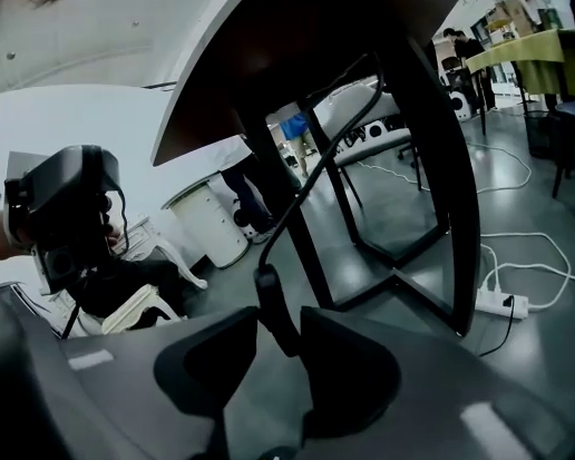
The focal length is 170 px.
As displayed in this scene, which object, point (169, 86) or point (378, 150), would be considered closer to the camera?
point (378, 150)

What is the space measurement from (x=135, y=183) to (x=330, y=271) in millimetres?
1900

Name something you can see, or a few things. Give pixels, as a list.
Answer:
- grey floor (549, 223)
- black cord (307, 192)
- table leg (432, 167)
- white power strip (499, 303)

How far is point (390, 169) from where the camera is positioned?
1.436 meters

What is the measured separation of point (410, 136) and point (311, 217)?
98.3 centimetres

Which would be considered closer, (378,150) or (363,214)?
(378,150)

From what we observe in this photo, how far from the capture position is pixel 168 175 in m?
1.577

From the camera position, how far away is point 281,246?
4.283ft

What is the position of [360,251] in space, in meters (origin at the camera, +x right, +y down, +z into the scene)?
(0.375, 0.109, 0.835)

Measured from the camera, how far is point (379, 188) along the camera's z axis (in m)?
1.262

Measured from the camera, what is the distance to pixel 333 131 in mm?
959

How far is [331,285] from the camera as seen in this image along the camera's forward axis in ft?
2.449

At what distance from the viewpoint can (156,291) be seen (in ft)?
2.636

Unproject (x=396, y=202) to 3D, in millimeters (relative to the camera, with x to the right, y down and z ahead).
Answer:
(714, -180, 1008)

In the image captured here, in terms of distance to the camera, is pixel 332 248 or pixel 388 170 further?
pixel 388 170

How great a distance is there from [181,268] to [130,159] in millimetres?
1273

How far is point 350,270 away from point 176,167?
202.3 centimetres

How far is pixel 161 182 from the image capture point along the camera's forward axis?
4.929ft
